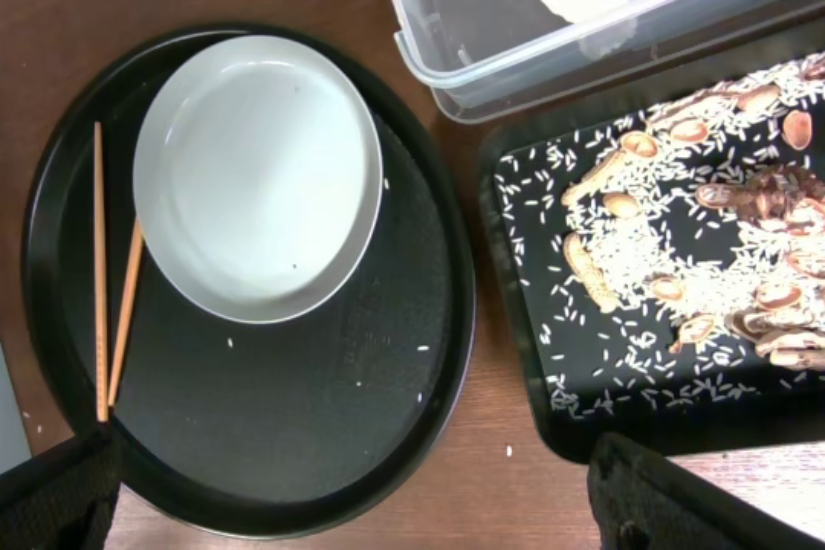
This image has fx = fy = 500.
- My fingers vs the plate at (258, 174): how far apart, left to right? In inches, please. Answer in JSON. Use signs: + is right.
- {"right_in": -2.6}
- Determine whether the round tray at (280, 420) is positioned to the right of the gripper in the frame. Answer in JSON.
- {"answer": false}
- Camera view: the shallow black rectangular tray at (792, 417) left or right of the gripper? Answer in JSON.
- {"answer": "right"}
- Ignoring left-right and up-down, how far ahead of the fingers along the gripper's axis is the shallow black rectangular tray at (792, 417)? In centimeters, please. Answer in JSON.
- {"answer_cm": 12.6}
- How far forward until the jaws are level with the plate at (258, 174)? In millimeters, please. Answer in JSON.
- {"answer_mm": 271}
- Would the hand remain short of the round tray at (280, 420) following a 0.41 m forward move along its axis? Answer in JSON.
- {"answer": false}
